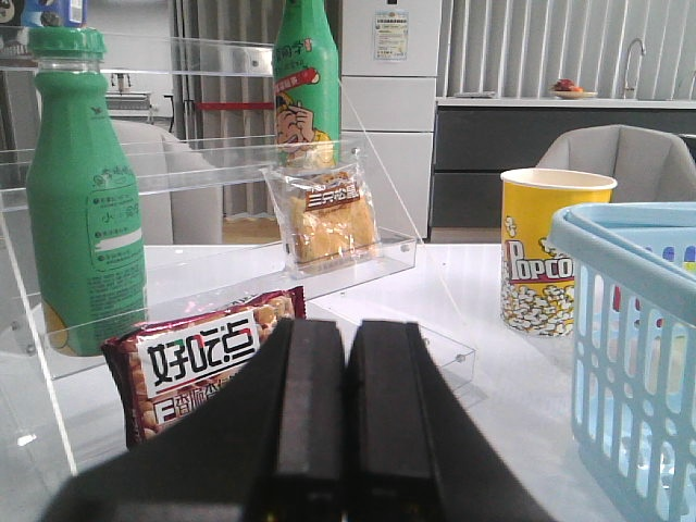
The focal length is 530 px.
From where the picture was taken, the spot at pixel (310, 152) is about 20.4 in away.
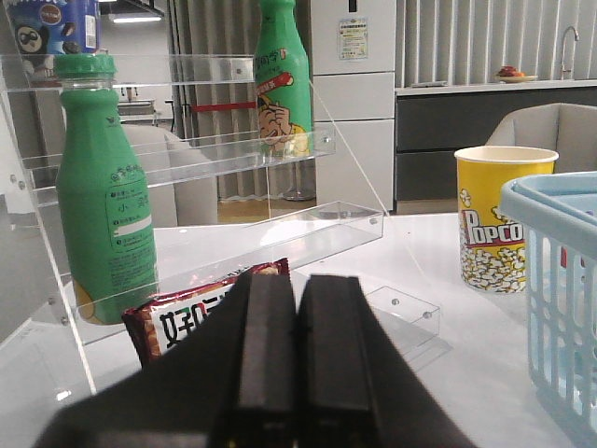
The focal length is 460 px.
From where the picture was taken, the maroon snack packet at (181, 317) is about 13.4 in away.
